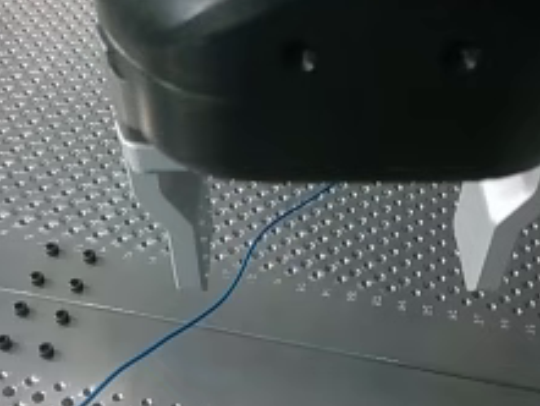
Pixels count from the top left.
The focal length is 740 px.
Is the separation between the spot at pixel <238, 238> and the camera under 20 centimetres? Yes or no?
No.
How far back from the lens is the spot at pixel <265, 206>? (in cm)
63.9 centimetres.
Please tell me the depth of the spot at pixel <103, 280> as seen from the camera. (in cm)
Close to 56.7 centimetres.
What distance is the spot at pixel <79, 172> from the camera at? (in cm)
Estimated at 64.9 centimetres.
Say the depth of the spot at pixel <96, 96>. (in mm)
It's about 726 millimetres away.
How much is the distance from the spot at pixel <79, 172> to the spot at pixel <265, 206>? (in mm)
I'd say 164 millimetres.
